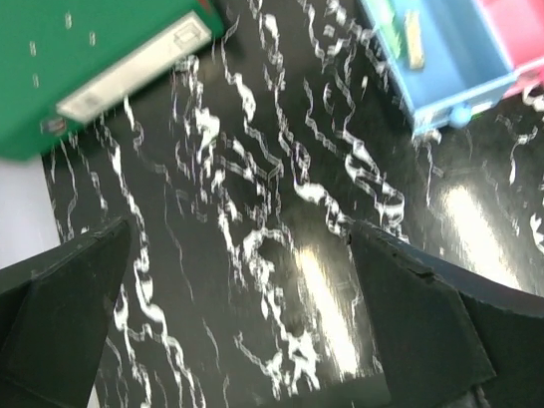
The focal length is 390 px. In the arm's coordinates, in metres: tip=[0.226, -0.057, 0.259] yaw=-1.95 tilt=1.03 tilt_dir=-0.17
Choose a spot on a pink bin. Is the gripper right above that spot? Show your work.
Pink bin: pixel (526, 9)
Spot straight below the gripper: (325, 224)
Gap right in the picture ≈ 0.182 m
Gap up in the picture ≈ 0.193 m
Picture right, in the arm's axes = (cos(yaw), sin(yaw)) = (cos(-1.95), sin(-1.95)) = (-0.370, -0.929)
Picture up, in the arm's axes = (-sin(yaw), cos(yaw)) = (0.929, -0.370)
Move = gap right * picture right + gap up * picture up = 0.182 * (-0.370, -0.929) + 0.193 * (0.929, -0.370) = (0.112, -0.240) m
Goal = tip + move = (0.226, -0.057) + (0.112, -0.240) = (0.338, -0.297) m
Length of the move = sqrt(0.112^2 + (-0.240)^2) = 0.265 m
Lined up (within 0.02 m)? 0.265 >= 0.02, so no
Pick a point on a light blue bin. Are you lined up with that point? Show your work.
Light blue bin: pixel (466, 76)
Spot straight below the gripper: (325, 224)
Gap right in the picture ≈ 0.131 m
Gap up in the picture ≈ 0.136 m
Picture right, in the arm's axes = (cos(yaw), sin(yaw)) = (cos(-1.95), sin(-1.95)) = (-0.370, -0.929)
Picture up, in the arm's axes = (-sin(yaw), cos(yaw)) = (0.929, -0.370)
Move = gap right * picture right + gap up * picture up = 0.131 * (-0.370, -0.929) + 0.136 * (0.929, -0.370) = (0.078, -0.172) m
Goal = tip + move = (0.226, -0.057) + (0.078, -0.172) = (0.304, -0.229) m
Length of the move = sqrt(0.078^2 + (-0.172)^2) = 0.189 m
Lined up (within 0.02 m)? 0.189 >= 0.02, so no
